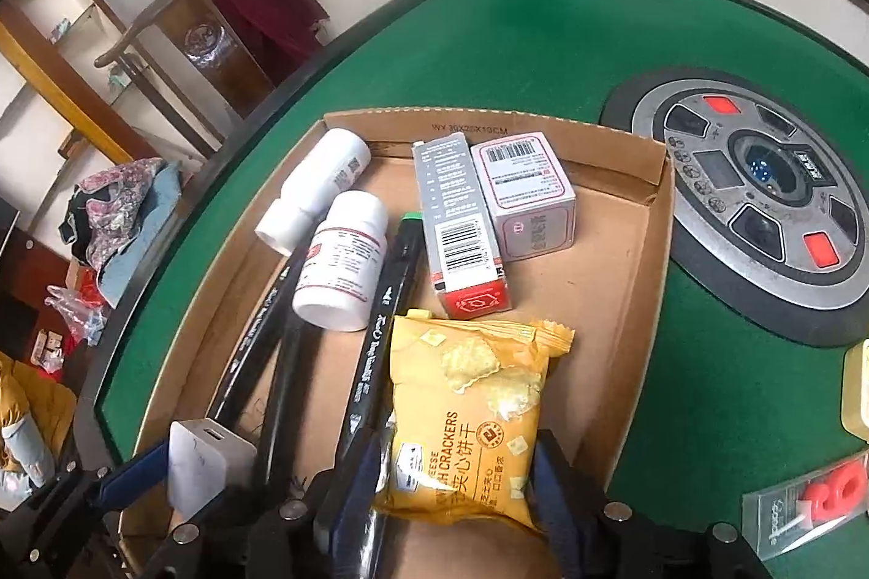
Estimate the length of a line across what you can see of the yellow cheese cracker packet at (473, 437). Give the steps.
True size ≈ 6.0 cm
Edge pixels: (466, 519), (484, 319)
Size in pixels = √((484 − 466)² + (519 − 319)²) = 201 px
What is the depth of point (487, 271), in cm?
13.0
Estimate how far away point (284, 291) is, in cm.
16.9
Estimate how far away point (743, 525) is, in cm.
10.2
